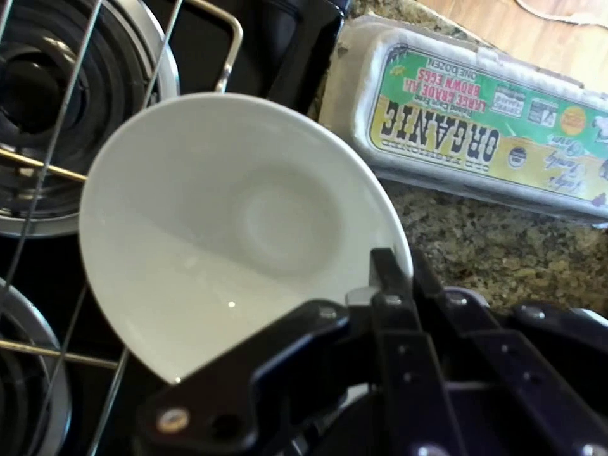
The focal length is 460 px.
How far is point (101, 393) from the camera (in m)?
0.340
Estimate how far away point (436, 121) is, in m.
0.316
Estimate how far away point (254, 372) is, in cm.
9.6
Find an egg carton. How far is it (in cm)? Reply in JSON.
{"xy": [354, 88], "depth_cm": 30.4}
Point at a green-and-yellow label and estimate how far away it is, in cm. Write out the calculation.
Location: (511, 136)
Endpoints: (500, 179), (528, 87)
Size in pixels = √((528 − 500)² + (179 − 87)²) = 96 px
Actual size ≈ 6.7 cm
Distance = focal length × actual size / size in pixels = 460 × 6.7 / 96 = 32.1 cm
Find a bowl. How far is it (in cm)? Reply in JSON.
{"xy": [200, 234], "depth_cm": 19.9}
